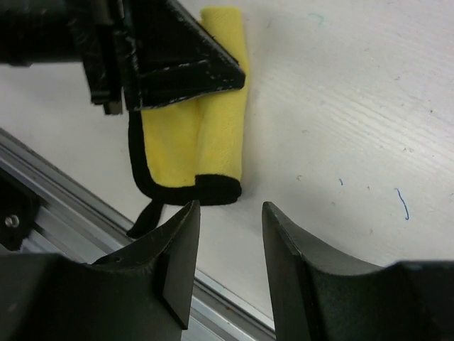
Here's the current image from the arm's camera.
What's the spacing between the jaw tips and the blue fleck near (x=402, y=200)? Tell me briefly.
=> Roughly 133 mm.
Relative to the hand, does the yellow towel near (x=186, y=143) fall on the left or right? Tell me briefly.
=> From what I can see, left.
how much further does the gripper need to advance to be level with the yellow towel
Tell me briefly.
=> 84 mm or so.
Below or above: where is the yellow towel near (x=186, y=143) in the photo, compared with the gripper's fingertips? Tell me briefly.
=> In the photo, the yellow towel near (x=186, y=143) is above the gripper's fingertips.
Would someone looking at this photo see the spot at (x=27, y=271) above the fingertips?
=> No.
